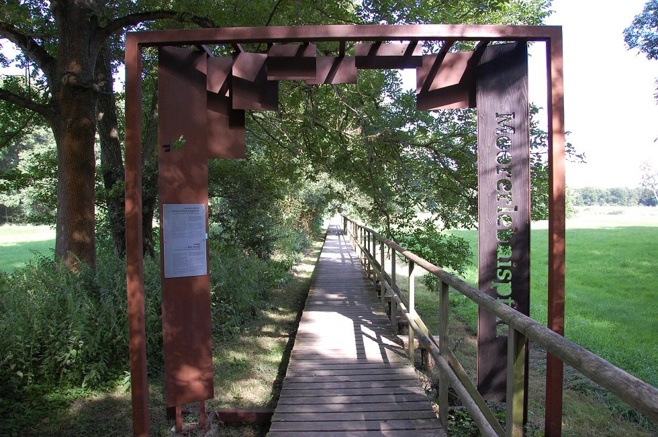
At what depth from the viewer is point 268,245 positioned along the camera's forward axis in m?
10.1

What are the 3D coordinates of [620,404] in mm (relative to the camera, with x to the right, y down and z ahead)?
(3695, 2355, 5273)

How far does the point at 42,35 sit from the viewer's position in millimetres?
7254

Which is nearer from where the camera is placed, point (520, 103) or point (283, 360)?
point (520, 103)

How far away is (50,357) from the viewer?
3.92m

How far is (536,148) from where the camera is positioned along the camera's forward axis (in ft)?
19.0

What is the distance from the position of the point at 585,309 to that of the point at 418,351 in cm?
806

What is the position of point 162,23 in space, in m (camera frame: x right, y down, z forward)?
(-3.15, -3.69, 7.89)

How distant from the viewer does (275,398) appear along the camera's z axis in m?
4.43

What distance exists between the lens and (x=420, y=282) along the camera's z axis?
1455 cm

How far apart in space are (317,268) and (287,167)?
10.3ft

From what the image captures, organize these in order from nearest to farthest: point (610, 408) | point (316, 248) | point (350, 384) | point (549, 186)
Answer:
point (549, 186)
point (350, 384)
point (610, 408)
point (316, 248)

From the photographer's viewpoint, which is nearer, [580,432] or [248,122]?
[580,432]

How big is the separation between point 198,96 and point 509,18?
570cm

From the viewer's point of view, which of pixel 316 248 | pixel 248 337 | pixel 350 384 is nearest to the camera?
pixel 350 384

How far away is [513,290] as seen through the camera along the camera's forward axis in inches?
130

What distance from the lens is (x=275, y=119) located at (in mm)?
8453

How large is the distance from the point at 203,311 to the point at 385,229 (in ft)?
16.1

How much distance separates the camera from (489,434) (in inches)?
84.2

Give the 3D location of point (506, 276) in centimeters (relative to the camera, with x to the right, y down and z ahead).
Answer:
(143, 47, 335)

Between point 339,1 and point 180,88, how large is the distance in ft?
15.2

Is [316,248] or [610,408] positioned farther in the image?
[316,248]

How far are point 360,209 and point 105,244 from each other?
6.20 meters
